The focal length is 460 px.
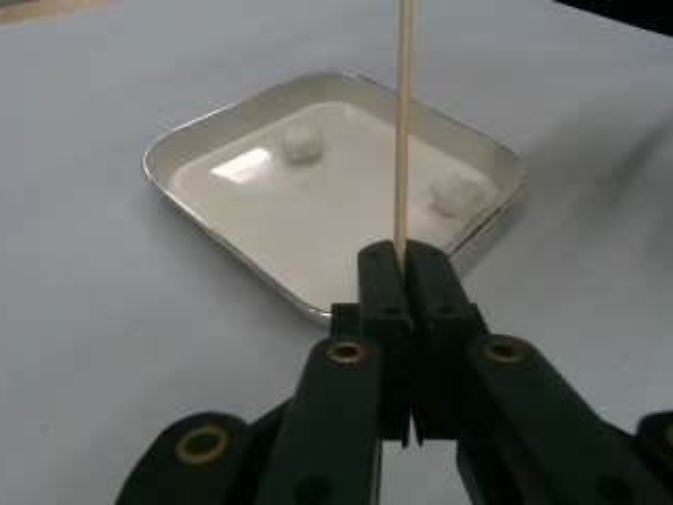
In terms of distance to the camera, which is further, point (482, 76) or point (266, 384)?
point (482, 76)

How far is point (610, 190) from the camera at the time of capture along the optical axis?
9.92 inches

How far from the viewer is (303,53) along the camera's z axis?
0.348m

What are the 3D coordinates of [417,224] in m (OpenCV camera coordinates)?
(0.039, -0.014, 0.220)

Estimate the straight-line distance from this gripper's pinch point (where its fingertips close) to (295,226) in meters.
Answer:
0.109

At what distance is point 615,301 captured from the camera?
0.196m

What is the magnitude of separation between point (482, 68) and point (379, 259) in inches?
12.21

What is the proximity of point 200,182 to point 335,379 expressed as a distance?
19.0cm

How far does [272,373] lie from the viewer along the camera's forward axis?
6.51 inches

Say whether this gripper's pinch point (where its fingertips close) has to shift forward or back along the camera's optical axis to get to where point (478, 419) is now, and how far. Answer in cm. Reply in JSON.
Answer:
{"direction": "back", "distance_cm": 4.7}

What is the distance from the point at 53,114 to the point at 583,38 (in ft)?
1.406

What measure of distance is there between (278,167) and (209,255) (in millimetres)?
68

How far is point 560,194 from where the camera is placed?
0.809ft

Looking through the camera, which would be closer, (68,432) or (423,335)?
(423,335)

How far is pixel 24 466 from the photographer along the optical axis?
0.140m

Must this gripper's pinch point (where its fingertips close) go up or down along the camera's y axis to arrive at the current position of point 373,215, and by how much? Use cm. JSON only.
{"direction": "up", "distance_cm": 2.5}

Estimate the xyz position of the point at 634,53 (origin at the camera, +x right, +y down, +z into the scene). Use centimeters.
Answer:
(26.1, -17.4, 38.8)

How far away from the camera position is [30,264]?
0.637 ft

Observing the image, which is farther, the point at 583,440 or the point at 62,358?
the point at 62,358

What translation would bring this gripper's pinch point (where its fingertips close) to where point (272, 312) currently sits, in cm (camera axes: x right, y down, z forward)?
(-3.9, 1.6, 7.0)

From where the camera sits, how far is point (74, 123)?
10.50 inches

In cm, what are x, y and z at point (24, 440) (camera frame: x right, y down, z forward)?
(-9.8, 5.9, 14.6)

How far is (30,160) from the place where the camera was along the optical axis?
241mm

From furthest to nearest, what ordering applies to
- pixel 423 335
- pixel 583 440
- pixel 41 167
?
pixel 41 167, pixel 423 335, pixel 583 440

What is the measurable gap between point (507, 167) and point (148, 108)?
0.214 metres

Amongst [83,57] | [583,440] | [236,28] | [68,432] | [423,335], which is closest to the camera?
[583,440]
